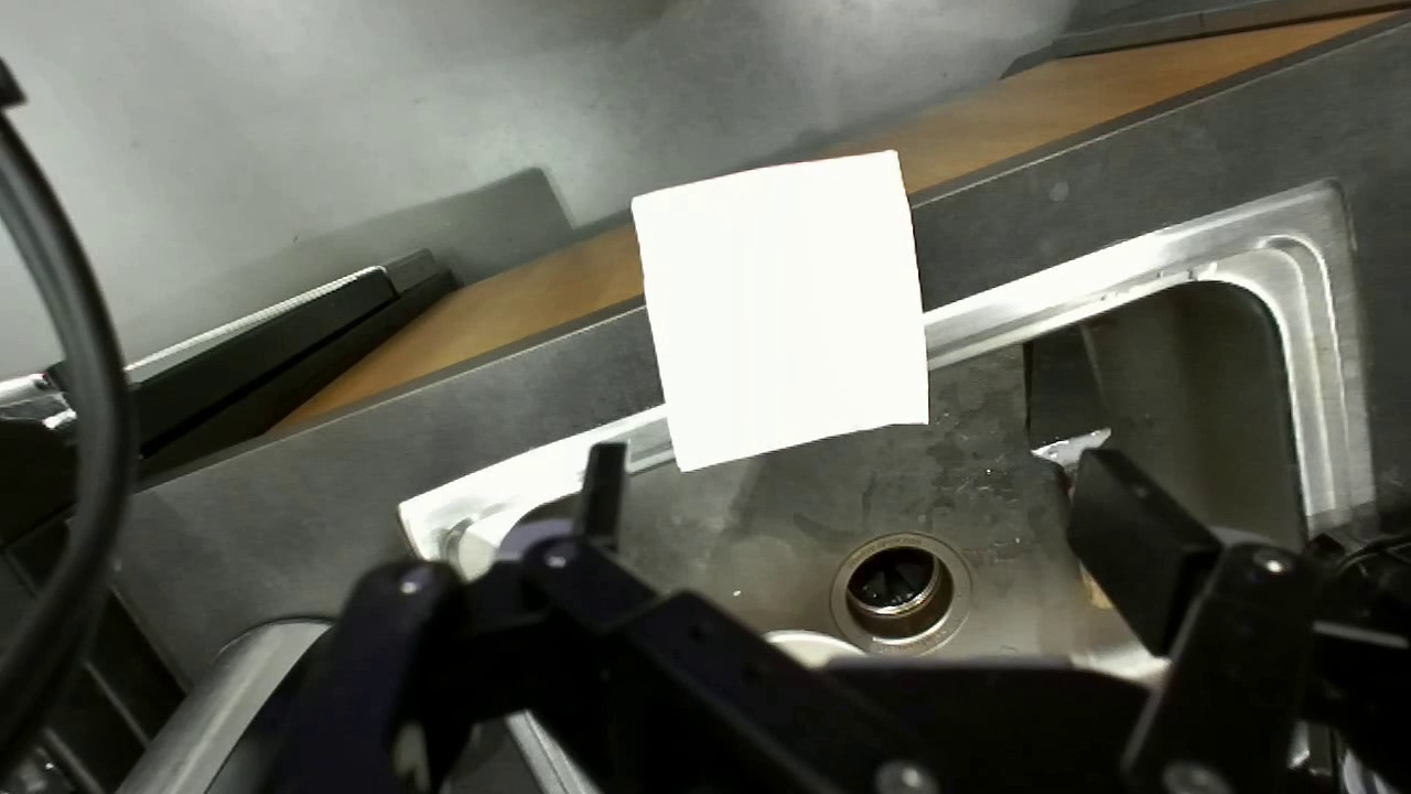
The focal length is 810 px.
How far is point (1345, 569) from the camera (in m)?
0.45
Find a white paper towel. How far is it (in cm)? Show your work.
Pixel: (776, 244)
Edges: (762, 168), (811, 440)
Span in pixels = √((811 - 762)² + (440 - 168)²) = 276 px
True span ≈ 15.0 cm
Depth = focal length × true span / span in pixels = 810 × 15.0 / 276 = 44.0 cm
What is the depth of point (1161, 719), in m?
0.08
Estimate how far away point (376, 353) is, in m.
0.85
